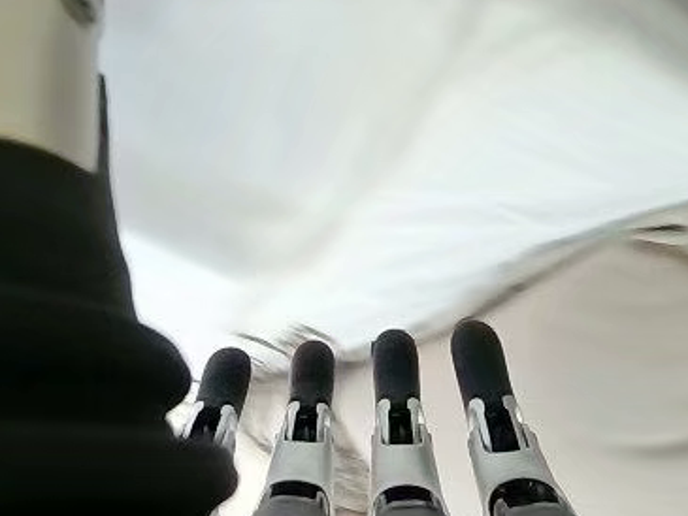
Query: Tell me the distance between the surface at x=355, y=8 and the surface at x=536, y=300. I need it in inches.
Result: 11.0 in
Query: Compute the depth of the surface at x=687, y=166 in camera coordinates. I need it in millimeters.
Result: 362 mm
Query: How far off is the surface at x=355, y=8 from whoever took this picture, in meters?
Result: 0.289 m
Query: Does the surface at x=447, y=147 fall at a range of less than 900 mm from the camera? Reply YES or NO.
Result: YES
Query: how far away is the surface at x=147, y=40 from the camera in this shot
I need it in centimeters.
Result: 32.7 cm
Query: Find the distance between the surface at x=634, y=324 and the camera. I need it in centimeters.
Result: 44.0 cm
